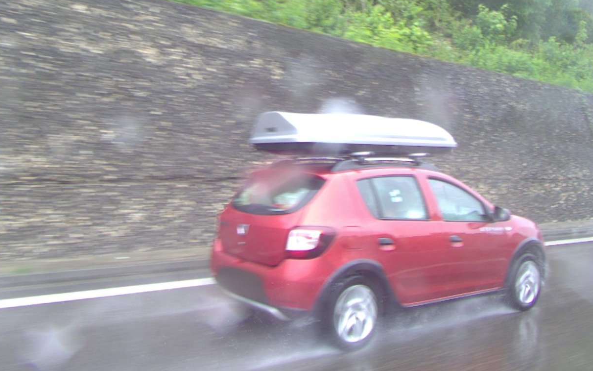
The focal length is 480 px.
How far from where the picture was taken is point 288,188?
4049mm

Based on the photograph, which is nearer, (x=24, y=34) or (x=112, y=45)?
(x=24, y=34)

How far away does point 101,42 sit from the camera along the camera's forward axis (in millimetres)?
7298

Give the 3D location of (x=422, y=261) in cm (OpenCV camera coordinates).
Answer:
(111, 65, 456)

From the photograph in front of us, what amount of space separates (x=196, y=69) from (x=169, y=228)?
5755 millimetres

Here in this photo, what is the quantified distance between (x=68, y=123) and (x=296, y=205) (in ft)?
14.4

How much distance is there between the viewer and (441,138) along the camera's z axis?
12.3 metres

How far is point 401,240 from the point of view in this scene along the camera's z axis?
173 inches

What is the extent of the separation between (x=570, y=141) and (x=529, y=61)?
4.19 m

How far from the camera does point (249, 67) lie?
29.6ft

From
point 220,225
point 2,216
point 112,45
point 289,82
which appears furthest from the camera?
point 289,82

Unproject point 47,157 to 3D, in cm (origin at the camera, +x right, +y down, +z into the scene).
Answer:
(-352, -38, 642)

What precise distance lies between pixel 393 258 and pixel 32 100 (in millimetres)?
5350

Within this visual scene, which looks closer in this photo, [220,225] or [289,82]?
[220,225]

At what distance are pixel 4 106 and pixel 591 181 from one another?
55.5ft

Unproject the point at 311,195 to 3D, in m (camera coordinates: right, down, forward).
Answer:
(0.10, 0.07, 3.82)

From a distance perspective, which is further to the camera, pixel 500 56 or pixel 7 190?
pixel 500 56

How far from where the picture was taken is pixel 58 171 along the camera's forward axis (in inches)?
257

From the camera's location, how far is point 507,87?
48.8 feet

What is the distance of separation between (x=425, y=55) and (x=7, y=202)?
10287 mm

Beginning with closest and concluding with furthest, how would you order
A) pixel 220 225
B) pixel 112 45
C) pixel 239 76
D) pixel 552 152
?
pixel 220 225 → pixel 112 45 → pixel 239 76 → pixel 552 152

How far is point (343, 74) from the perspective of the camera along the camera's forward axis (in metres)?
10.6

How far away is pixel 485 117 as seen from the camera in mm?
13652
